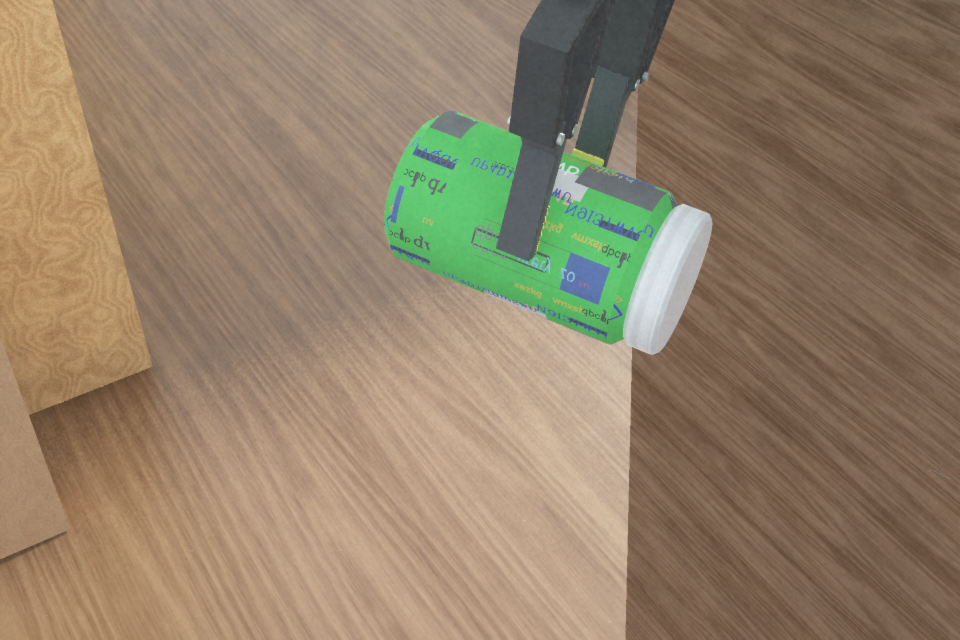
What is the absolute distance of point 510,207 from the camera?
538 millimetres

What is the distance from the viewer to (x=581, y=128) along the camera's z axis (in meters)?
0.601

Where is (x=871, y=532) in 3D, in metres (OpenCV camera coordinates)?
(0.233, 0.127, 0.813)

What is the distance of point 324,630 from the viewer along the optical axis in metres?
1.560

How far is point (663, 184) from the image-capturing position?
2.873ft

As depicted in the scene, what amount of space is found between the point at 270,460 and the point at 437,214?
4.136 feet

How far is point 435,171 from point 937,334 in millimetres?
292

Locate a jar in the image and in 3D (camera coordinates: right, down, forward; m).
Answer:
[587,246], at (0.043, -0.029, 0.546)

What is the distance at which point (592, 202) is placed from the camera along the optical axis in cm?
55.1

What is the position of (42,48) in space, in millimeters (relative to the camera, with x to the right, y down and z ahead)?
(-512, -318, 1596)

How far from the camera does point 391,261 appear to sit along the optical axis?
2.097 metres

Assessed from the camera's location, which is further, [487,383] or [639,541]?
[487,383]

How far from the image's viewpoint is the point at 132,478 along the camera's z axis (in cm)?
176.5

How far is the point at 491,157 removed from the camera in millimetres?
564

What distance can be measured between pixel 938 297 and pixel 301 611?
1.059 meters

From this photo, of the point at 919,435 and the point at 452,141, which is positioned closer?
the point at 452,141

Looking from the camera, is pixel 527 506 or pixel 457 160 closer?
pixel 457 160

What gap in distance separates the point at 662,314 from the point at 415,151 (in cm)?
12.3
